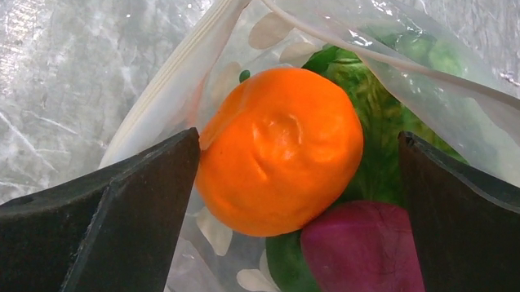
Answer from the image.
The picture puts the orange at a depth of 143 millimetres.
